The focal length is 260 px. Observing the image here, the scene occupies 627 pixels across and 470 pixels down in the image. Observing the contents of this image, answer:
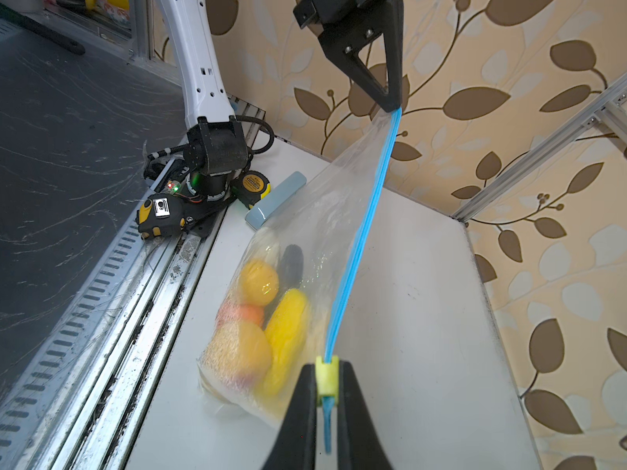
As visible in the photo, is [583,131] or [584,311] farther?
[583,131]

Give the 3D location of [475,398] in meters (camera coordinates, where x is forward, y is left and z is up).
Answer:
(0.525, -0.329, -0.311)

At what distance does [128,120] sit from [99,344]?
0.397 meters

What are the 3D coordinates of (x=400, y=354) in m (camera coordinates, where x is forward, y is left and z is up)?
(0.510, -0.171, -0.217)

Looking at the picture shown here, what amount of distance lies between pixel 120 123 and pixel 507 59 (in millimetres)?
825

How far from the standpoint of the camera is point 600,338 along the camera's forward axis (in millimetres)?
496

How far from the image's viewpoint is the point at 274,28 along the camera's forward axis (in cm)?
57.5

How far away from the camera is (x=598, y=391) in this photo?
1.575ft

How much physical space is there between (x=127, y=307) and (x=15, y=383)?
11.2 cm

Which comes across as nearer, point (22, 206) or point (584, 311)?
point (22, 206)

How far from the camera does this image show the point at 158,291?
15.94 inches

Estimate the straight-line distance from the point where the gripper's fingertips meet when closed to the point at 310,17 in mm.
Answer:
229

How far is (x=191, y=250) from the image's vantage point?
45.2 centimetres

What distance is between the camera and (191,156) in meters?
0.416

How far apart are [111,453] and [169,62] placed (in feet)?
2.380

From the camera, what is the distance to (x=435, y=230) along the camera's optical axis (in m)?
0.777

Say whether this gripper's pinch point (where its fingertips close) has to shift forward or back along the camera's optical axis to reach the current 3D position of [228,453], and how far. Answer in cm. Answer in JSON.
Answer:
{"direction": "forward", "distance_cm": 24.5}

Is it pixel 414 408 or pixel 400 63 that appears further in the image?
pixel 414 408

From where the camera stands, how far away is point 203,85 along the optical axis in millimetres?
389

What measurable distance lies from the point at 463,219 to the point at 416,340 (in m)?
0.541

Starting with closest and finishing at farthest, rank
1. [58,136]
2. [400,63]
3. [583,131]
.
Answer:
[400,63], [58,136], [583,131]

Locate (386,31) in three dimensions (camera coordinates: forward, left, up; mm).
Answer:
(205, -59, 154)

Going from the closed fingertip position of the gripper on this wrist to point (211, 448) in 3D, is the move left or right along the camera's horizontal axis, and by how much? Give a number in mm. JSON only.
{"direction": "left", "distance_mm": 128}

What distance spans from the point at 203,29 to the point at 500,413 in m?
0.853

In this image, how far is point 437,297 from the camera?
0.632 m

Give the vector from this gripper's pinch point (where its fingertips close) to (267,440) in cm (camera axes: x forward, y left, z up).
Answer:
(26.6, 6.4, -20.9)

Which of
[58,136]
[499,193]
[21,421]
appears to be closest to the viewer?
[21,421]
